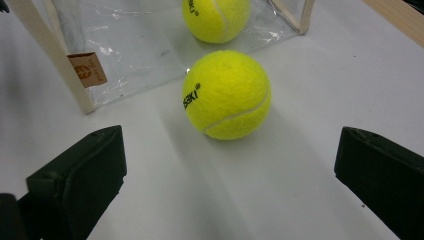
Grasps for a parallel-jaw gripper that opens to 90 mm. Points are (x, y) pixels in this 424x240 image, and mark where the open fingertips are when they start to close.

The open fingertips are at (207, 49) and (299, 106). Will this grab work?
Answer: No

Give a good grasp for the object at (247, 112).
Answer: [[167, 92], [282, 111]]

